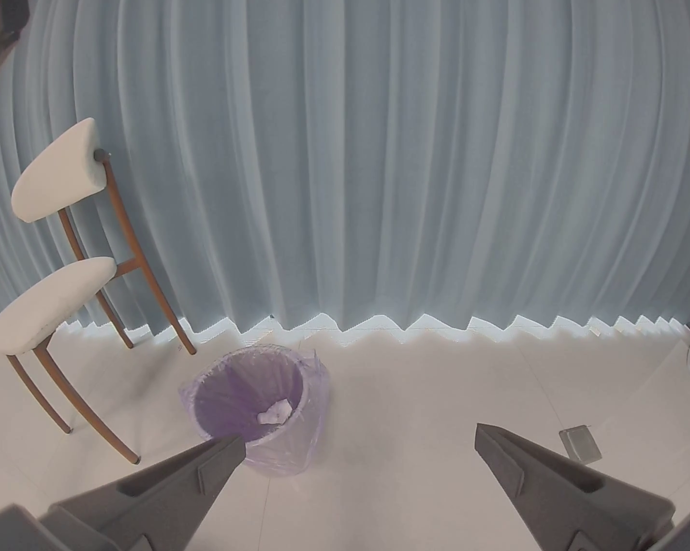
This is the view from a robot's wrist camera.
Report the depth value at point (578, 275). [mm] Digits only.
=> 679
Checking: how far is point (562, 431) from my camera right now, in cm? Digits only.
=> 44.7
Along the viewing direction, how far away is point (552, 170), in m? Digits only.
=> 0.542
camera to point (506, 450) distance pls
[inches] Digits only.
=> 2.4
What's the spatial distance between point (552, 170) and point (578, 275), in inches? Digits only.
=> 16.2
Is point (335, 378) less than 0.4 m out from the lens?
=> No
